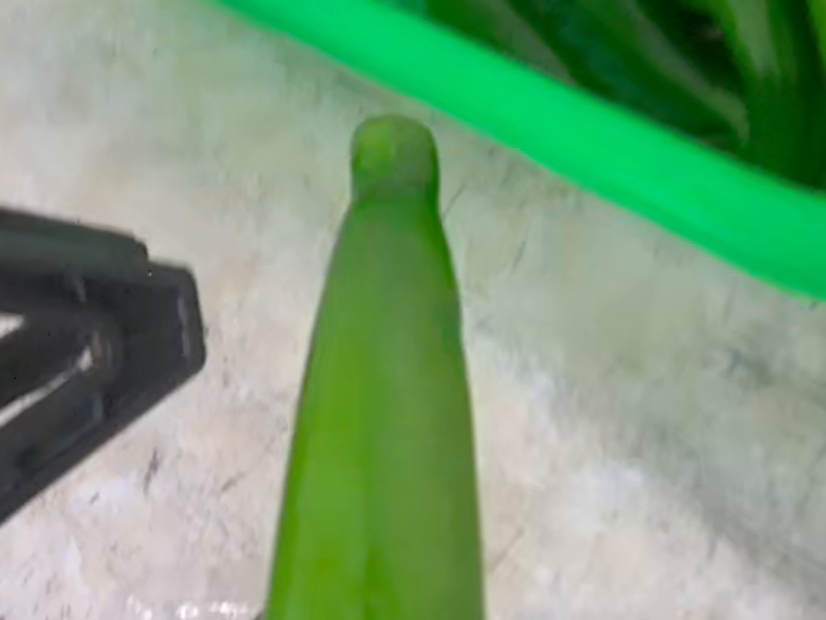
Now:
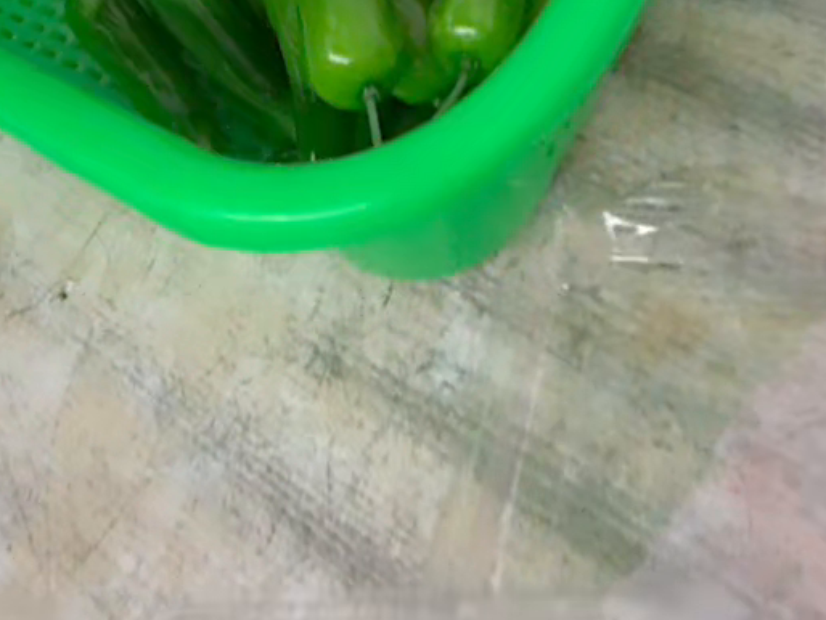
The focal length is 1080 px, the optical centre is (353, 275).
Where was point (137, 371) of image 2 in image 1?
[522, 367]
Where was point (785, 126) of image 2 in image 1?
out of view
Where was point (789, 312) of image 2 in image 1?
out of view
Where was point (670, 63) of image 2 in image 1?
out of view
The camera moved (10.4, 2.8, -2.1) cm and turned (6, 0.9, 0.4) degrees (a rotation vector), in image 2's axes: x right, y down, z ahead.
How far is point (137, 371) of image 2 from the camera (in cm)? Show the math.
Same point in image 1: (522, 367)
Lens distortion: small
Corrected for the turn = (522, 367) rotated by (-6, -0.9, -0.4) degrees = (508, 481)
Parallax in x = 508 - 137 = 371 px
Pixels from centre = 508 - 353 = 155 px
Depth = (focal length × move right - pixels from centre × move ahead) / parallax = (1080 × 10.4 - 155 × (-2.1)) / 371 = (11232 - (-325.5)) / 371 = 11557.5 / 371 = 31.2 cm
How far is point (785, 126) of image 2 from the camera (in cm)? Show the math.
Same point in image 1: out of view, so can't triangulate
Depth ≈ 27.9 cm
